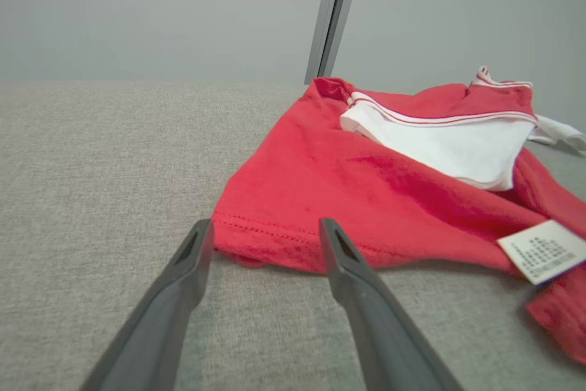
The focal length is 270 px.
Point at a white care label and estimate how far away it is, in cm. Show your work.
Position in the image: (544, 248)
Endpoints: (537, 225), (563, 272)
Apparent span = √((563 - 537)² + (272 - 225)²) = 54 px
Actual span ≈ 2.6 cm
Depth = focal length × actual span / apparent span = 270 × 2.6 / 54 = 13.0 cm
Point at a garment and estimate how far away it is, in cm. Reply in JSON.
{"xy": [319, 172], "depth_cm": 17.3}
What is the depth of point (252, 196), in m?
0.141
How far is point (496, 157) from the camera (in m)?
0.175
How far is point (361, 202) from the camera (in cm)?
15.9
